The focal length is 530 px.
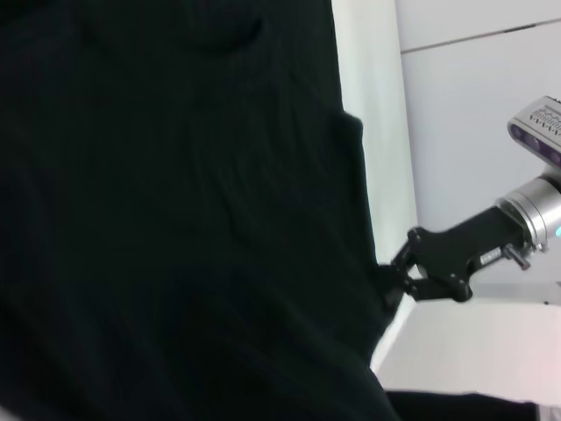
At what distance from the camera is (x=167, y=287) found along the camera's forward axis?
0.264 metres

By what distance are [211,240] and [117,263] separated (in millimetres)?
76

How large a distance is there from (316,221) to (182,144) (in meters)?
0.189

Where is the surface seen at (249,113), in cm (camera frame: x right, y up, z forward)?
(-1.7, 6.8, 36.3)

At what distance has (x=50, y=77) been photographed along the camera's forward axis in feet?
0.692

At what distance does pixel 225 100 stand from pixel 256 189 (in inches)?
2.47

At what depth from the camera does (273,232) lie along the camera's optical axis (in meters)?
0.375

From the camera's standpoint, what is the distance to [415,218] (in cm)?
87.6

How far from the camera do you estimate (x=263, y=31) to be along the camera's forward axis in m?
0.393

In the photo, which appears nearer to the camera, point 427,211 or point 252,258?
point 252,258

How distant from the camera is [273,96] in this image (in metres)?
0.400

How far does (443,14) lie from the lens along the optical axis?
85.3 cm

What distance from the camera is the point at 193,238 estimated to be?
0.287 meters

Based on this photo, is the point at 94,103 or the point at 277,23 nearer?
the point at 94,103

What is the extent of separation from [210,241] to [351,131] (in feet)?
0.931

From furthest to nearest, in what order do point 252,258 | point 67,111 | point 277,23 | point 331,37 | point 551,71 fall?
1. point 551,71
2. point 331,37
3. point 277,23
4. point 252,258
5. point 67,111

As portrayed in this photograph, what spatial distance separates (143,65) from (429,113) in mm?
704

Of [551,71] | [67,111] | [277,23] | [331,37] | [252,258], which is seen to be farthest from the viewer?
[551,71]

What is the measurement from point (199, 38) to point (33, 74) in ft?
0.433

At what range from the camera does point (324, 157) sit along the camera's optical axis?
487mm

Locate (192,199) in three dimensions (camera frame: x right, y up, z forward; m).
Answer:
(-0.044, 0.008, 0.290)

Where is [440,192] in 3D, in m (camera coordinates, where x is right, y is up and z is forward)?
(0.279, 0.035, 0.901)

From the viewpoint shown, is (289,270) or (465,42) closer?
(289,270)
